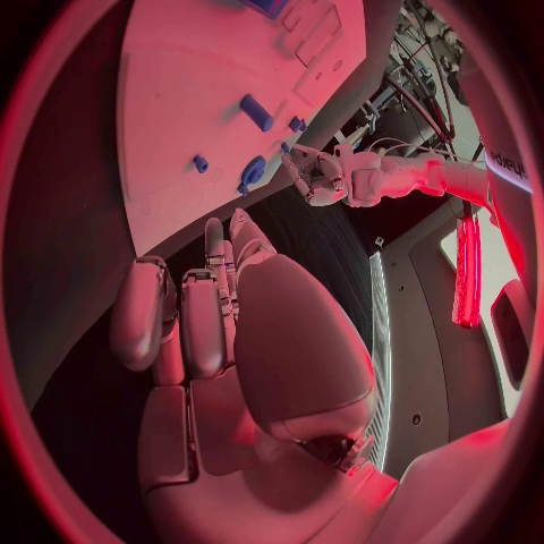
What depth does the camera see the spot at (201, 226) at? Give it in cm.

31.9

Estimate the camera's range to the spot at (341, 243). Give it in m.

2.055

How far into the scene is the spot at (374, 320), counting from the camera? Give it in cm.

213.1

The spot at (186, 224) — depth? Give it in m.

0.253

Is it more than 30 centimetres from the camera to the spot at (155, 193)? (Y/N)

N

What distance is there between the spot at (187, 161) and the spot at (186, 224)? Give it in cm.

13.1

